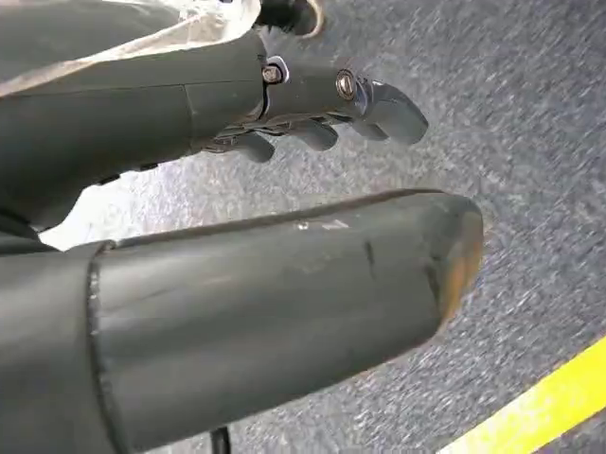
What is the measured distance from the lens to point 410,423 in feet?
2.010

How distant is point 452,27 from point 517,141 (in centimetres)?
28.6

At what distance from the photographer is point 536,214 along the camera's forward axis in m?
0.569

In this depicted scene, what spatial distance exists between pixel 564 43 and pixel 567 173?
0.211 meters

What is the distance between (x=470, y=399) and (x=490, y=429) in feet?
0.146

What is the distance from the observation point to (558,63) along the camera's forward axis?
598 millimetres

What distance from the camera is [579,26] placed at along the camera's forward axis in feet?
1.926

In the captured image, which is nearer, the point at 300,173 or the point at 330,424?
the point at 330,424

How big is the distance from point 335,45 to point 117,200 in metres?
1.131

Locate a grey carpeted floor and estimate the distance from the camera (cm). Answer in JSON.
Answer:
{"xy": [575, 142], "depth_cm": 55.6}

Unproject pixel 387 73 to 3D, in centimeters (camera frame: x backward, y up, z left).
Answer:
(-84.4, 32.3, -17.9)

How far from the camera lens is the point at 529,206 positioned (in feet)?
1.893

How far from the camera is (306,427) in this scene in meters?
0.746

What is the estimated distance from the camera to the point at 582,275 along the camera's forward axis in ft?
1.674

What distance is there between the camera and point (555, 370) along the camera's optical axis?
1.647ft

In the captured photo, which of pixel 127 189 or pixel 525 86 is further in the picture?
pixel 127 189

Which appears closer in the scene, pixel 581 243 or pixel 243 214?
pixel 581 243

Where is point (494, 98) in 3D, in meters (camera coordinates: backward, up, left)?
(-0.658, 0.214, -0.319)
